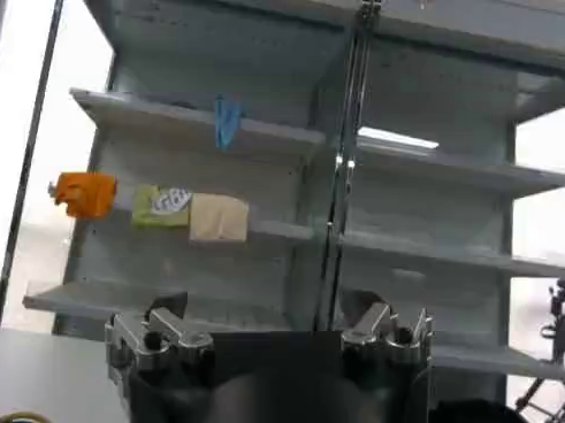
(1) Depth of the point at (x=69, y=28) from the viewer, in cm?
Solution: Around 121.2 cm
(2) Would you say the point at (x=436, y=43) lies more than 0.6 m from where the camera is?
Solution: Yes
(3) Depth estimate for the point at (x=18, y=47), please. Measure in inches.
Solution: Around 70.2 in
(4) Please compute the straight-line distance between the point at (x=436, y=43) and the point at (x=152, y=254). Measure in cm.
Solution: Around 130.9 cm
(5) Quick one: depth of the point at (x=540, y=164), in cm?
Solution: Around 152.8 cm
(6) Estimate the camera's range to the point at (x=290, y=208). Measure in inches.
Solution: Around 66.0 in
